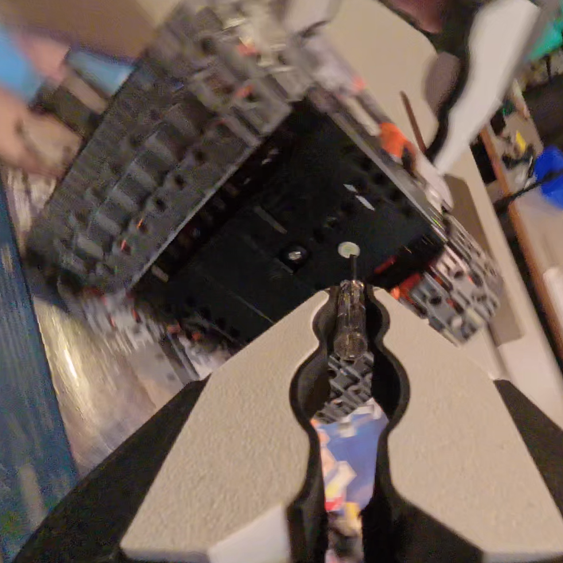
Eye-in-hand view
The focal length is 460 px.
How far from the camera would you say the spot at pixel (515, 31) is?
21.5 centimeters.
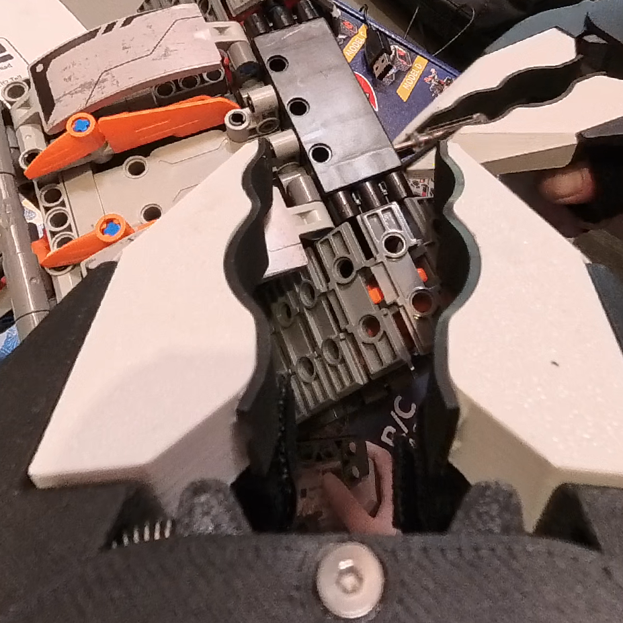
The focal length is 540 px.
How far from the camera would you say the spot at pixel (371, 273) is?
13.6 centimeters.
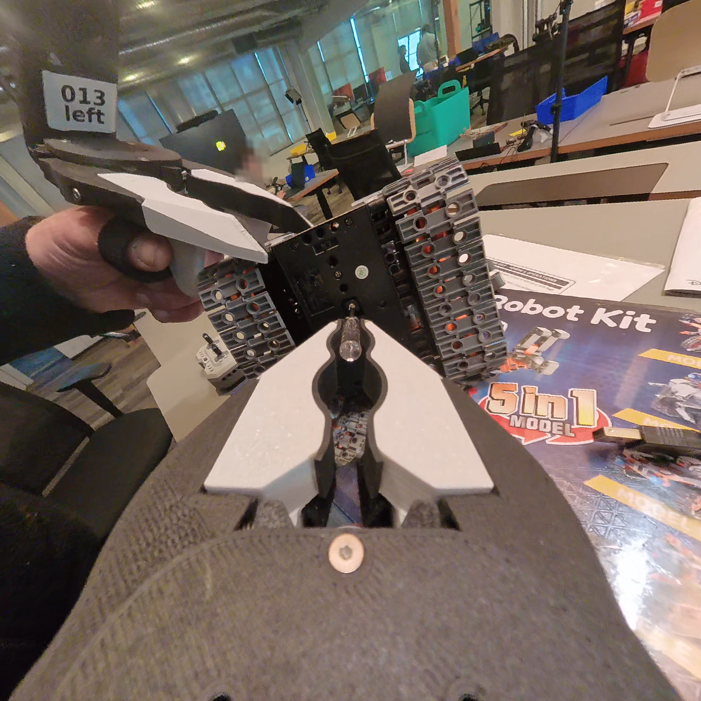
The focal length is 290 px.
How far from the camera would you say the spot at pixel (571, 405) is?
16.2 centimeters.
